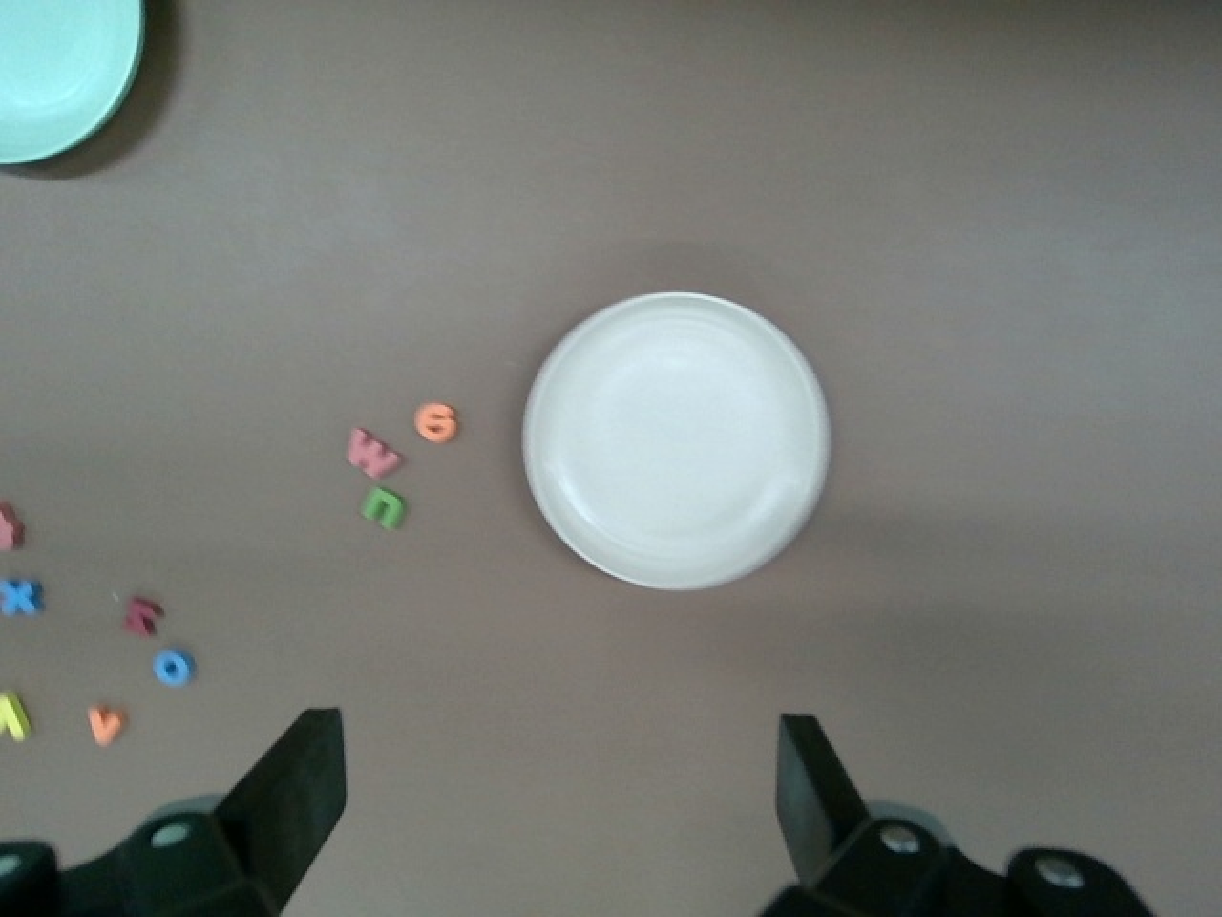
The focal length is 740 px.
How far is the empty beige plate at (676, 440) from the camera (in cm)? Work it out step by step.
Real size: about 20.4 cm
Edge pixels: (522, 441), (829, 441)
Size in the image = 829 - 522 = 307 px
Depth = focal length * real size / size in the image = 740 * 20.4 / 307 = 49.2 cm
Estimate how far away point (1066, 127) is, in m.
0.48
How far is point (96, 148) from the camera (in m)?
0.50
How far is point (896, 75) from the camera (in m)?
0.48
